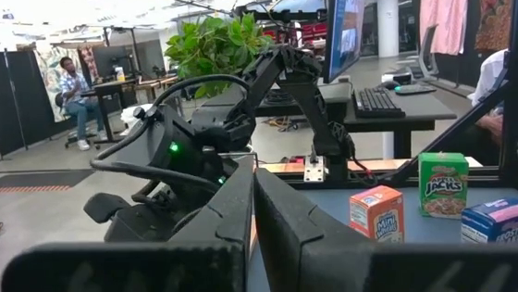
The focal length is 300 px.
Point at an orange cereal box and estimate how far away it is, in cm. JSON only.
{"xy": [376, 204], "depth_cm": 45.0}
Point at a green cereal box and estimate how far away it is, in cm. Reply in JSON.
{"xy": [442, 166], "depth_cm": 55.4}
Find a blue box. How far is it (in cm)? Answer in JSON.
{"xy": [490, 219], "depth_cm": 37.6}
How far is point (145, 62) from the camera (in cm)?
461.8
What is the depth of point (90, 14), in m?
4.895
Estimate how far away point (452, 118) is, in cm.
98.9
